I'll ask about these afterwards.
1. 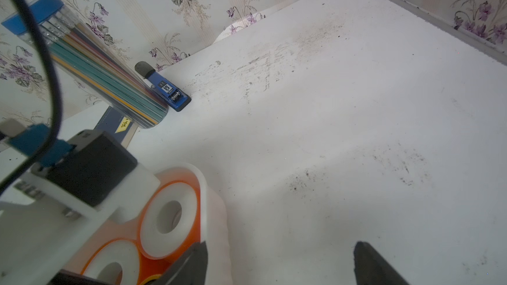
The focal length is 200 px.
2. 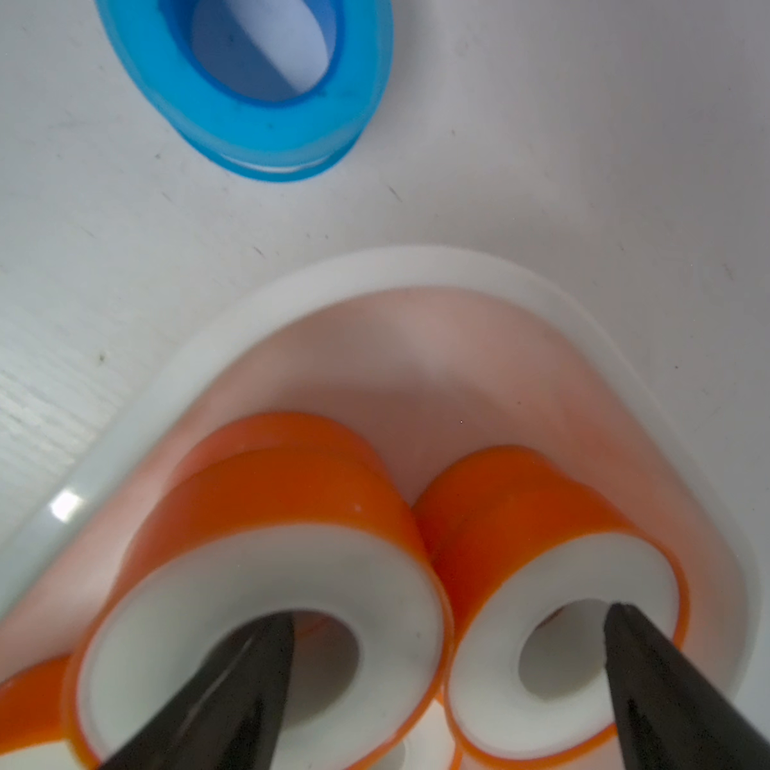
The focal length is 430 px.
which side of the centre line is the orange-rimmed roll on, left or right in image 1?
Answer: Left.
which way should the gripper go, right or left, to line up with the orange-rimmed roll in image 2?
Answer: Right.
